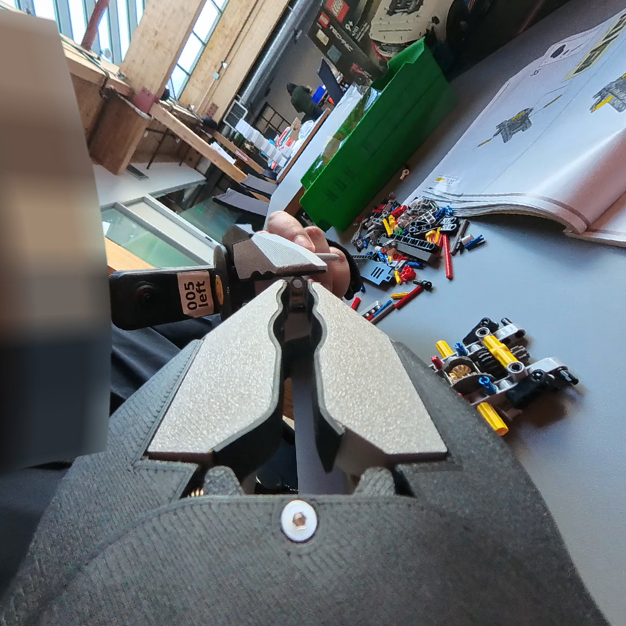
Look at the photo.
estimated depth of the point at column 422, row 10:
48.4 centimetres
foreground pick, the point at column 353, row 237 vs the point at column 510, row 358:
the point at column 510, row 358
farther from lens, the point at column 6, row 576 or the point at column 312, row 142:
the point at column 312, row 142
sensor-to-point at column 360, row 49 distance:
60.6 centimetres
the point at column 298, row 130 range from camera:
391.2 centimetres
